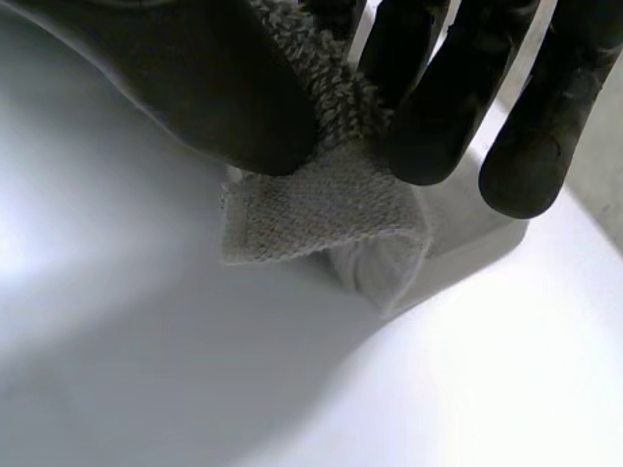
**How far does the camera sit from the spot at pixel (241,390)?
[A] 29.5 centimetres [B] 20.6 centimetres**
B

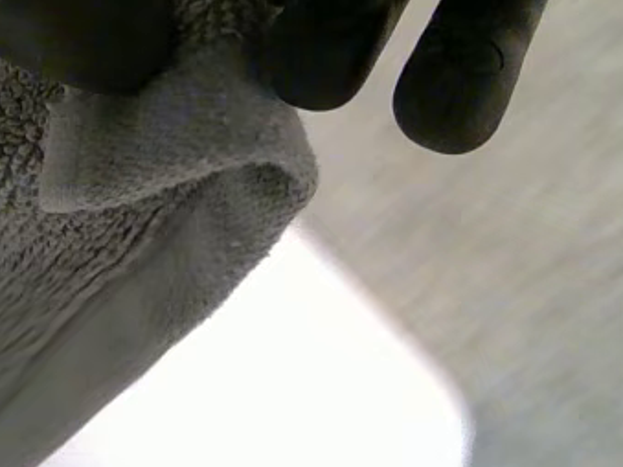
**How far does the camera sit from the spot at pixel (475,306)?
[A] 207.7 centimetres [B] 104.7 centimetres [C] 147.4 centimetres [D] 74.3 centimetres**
D

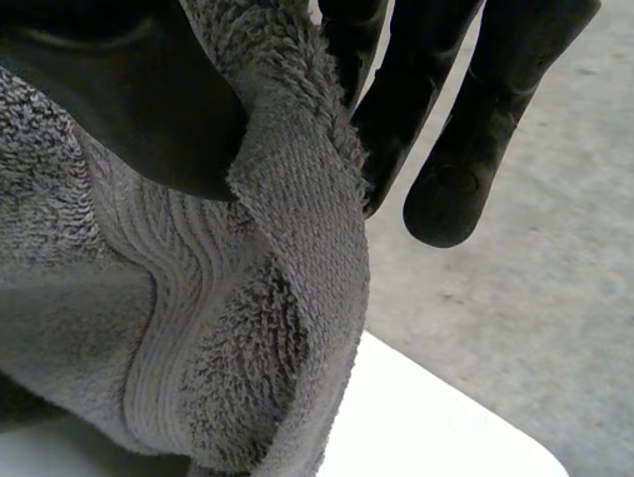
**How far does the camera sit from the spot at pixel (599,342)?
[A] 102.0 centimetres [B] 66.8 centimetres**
B

